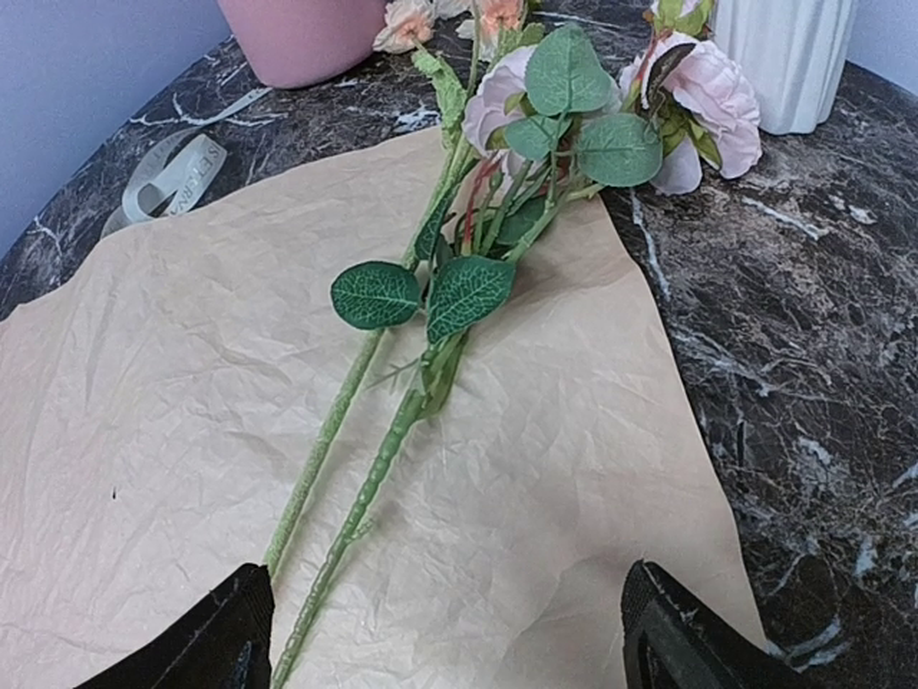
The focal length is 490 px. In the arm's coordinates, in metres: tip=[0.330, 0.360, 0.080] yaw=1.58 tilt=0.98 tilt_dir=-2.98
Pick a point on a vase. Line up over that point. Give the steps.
Vase: at (297, 43)
Spot straight below the gripper: (494, 596)
Error right in the picture: about -0.113 m
Error up in the picture: about 0.335 m
Picture right, in the arm's axes = (cos(yaw), sin(yaw)) = (cos(1.58), sin(1.58)) = (-0.009, 1.000)
Picture up, in the arm's axes = (-sin(yaw), cos(yaw)) = (-1.000, -0.009)
Move = error right * picture right + error up * picture up = -0.113 * (-0.009, 1.000) + 0.335 * (-1.000, -0.009) = (-0.334, -0.116) m
New position = tip + move = (0.330, 0.360) + (-0.334, -0.116) = (-0.004, 0.244) m
Distance to move = sqrt((-0.334)^2 + (-0.116)^2) = 0.354 m
Lined up before moving (within 0.02 m)? 0.354 >= 0.02, so no
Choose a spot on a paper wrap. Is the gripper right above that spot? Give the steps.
Paper wrap: at (174, 379)
Spot straight below the gripper: (494, 596)
Error right in the picture: about -0.162 m
Error up in the picture: about 0.098 m
Picture right, in the arm's axes = (cos(yaw), sin(yaw)) = (cos(1.58), sin(1.58)) = (-0.009, 1.000)
Picture up, in the arm's axes = (-sin(yaw), cos(yaw)) = (-1.000, -0.009)
Move = error right * picture right + error up * picture up = -0.162 * (-0.009, 1.000) + 0.098 * (-1.000, -0.009) = (-0.097, -0.163) m
New position = tip + move = (0.330, 0.360) + (-0.097, -0.163) = (0.233, 0.197) m
Distance to move = sqrt((-0.097)^2 + (-0.163)^2) = 0.190 m
Lined up (within 0.02 m)? 0.190 >= 0.02, so no
